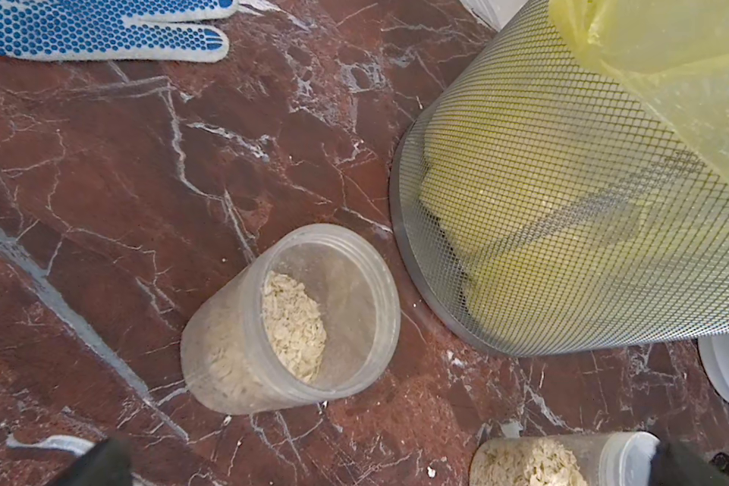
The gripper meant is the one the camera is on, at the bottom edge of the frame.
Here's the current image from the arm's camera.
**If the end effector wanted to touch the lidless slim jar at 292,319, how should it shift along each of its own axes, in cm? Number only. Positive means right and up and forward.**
-5.2, -8.9, 13.9

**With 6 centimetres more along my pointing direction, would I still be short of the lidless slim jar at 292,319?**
Yes.

